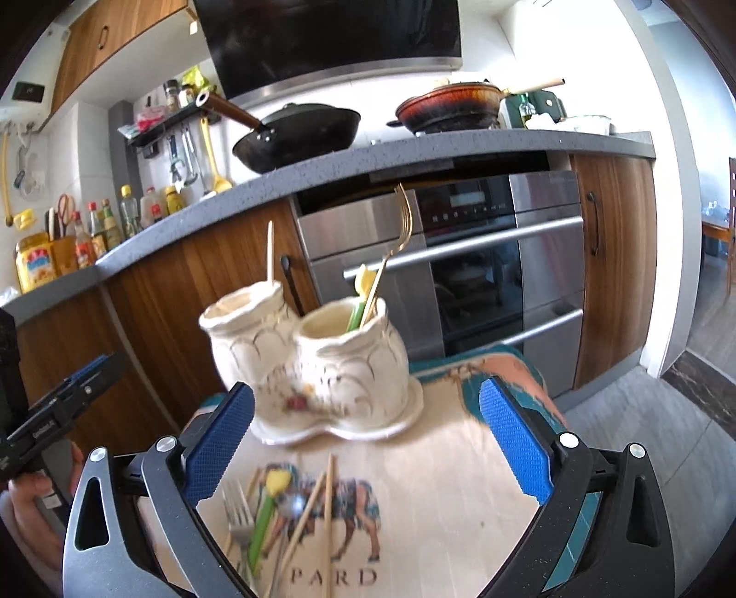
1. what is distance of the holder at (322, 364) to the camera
20.6 centimetres
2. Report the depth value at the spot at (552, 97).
67.7 centimetres
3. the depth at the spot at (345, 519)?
16.9 centimetres
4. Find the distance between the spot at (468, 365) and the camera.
30.3 centimetres
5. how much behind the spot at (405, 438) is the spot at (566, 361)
36.8 centimetres
